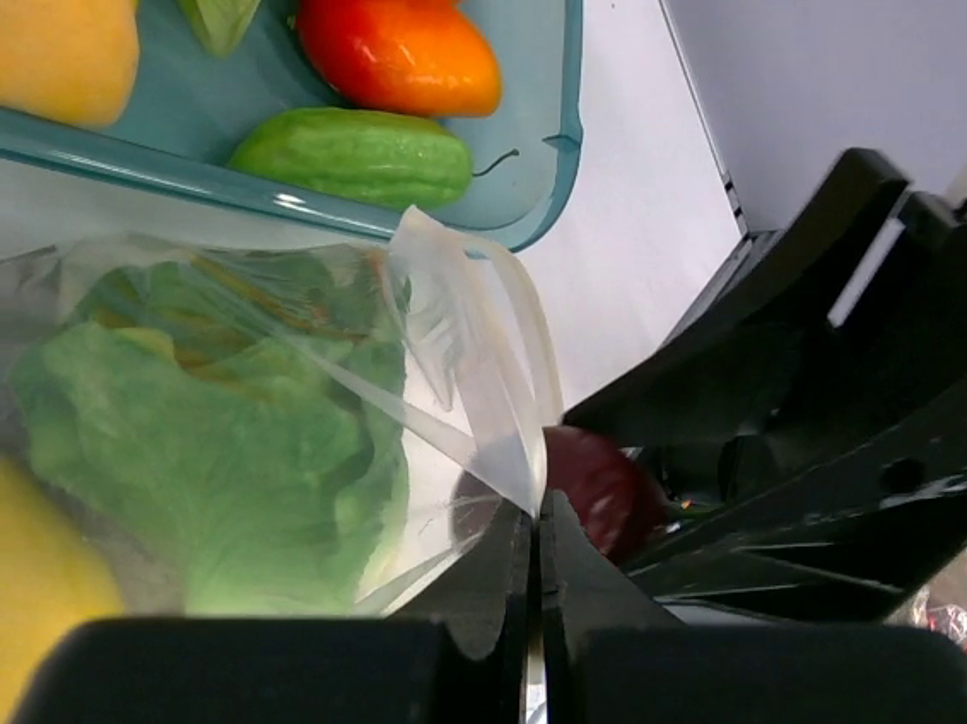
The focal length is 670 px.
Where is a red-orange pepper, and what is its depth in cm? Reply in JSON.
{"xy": [397, 52], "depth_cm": 32.5}
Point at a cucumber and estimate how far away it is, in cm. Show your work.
Pixel: (351, 157)
Edges: (254, 130), (471, 178)
Size in pixels = √((471 - 254)² + (178 - 130)²) = 222 px
Actual size ≈ 11.2 cm
Depth = focal length × actual size / size in pixels = 670 × 11.2 / 222 = 33.8 cm
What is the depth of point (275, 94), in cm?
33.2
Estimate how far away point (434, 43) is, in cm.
33.6
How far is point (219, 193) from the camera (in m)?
0.241
